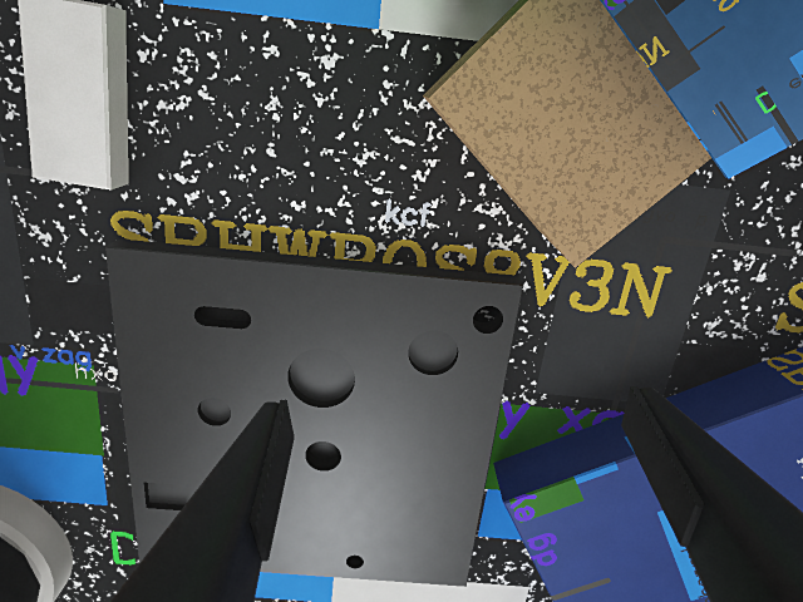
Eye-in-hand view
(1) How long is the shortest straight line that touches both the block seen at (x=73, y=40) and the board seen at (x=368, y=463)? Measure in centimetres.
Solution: 2.4 cm
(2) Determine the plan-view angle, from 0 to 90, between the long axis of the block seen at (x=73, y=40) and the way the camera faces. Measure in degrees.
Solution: 9°
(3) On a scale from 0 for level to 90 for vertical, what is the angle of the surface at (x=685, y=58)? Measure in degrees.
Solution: 26°
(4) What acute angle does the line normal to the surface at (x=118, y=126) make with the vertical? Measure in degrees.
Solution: 90°
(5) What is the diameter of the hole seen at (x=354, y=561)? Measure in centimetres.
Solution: 0.9 cm
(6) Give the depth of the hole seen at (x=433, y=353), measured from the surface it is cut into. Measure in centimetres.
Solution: 0.4 cm
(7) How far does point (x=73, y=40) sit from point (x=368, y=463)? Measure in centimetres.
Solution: 20.3 cm
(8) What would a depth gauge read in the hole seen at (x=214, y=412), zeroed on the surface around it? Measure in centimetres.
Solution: 0.4 cm
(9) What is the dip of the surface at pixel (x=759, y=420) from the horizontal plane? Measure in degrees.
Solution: 0°
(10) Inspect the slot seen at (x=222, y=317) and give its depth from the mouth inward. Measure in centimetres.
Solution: 0.7 cm
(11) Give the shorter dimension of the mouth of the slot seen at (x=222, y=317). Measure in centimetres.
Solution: 0.9 cm
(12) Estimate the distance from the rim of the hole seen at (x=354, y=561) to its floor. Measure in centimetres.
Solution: 0.6 cm
